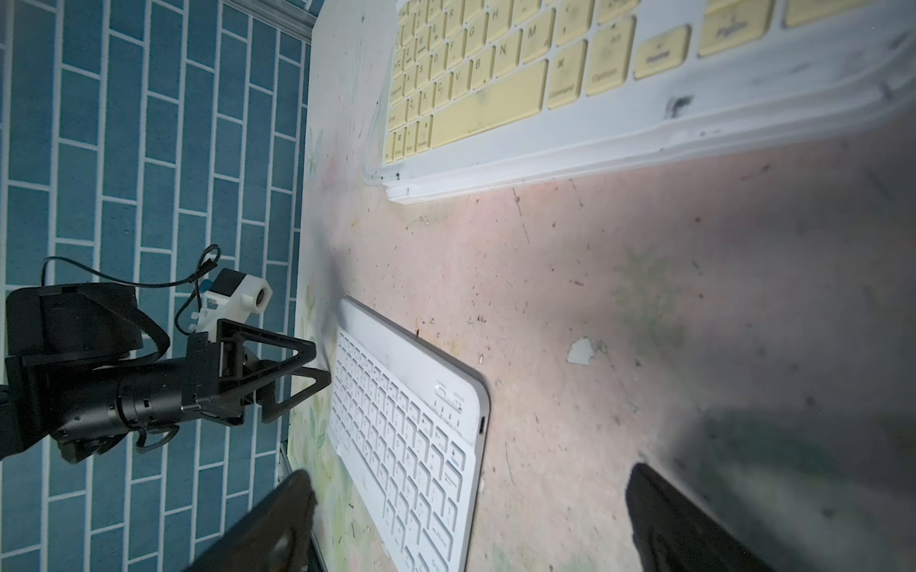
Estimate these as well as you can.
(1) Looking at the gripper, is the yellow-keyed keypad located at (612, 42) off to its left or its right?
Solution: right
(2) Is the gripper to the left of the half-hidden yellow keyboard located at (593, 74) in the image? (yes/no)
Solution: yes
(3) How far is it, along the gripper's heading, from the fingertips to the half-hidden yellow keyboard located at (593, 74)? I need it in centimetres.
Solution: 6.5 centimetres
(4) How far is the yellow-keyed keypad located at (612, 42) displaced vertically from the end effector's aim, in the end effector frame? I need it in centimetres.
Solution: up: 11.0 centimetres
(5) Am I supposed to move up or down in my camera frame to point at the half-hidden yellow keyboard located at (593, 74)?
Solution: up
